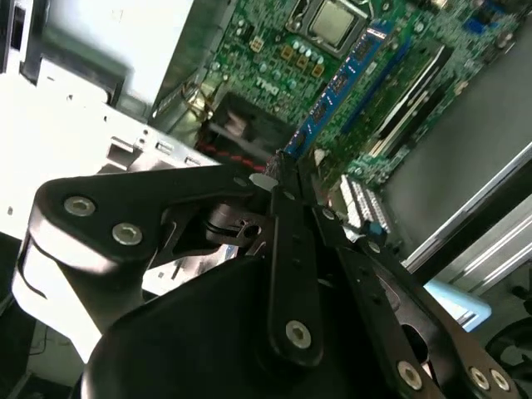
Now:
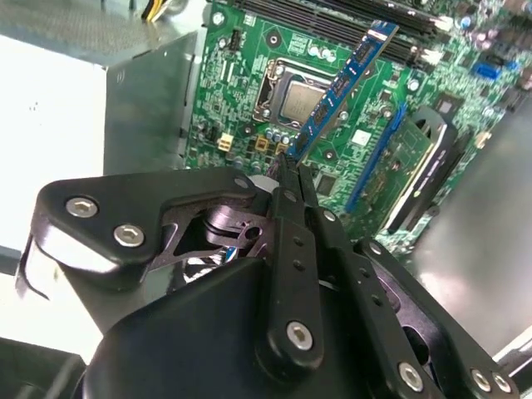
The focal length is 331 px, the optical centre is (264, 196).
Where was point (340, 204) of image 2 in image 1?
[338, 125]
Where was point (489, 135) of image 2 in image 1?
[466, 84]
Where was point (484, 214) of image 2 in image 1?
[452, 142]
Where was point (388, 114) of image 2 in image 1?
[395, 46]
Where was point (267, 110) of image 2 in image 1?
[298, 23]
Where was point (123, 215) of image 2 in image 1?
on the gripper
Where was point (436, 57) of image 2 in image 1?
[442, 3]
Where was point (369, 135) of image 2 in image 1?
[375, 65]
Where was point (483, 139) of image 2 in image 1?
[460, 87]
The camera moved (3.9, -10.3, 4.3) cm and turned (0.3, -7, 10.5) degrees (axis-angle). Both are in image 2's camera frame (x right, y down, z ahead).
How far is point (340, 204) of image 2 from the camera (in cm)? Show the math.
In image 1: (338, 125)
Lens distortion: small
Corrected for the turn = (338, 125) rotated by (-0.3, 7, -10.5) degrees = (367, 108)
Disparity in y = 108 - 204 = -96 px
Pixels from centre = 108 - 196 = -88 px
Depth = (focal length * move down - pixels from centre * move ahead) / disparity = (331 * (-10.3) - (-88) * 4.3) / (-96) = (-3409.3 - (-378.4)) / (-96) = -3030.9 / (-96) = 31.6 cm
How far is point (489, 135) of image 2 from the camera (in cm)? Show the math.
In image 1: (466, 84)
Lens distortion: small
Corrected for the turn = (466, 84) rotated by (-0.3, 7, -10.5) degrees = (499, 35)
Disparity in y = 35 - 135 = -100 px
Pixels from centre = 35 - 196 = -161 px
Depth = (focal length * move down - pixels from centre * move ahead) / disparity = (331 * (-10.3) - (-161) * 4.3) / (-100) = (-3409.3 - (-692.3)) / (-100) = -2717 / (-100) = 27.2 cm
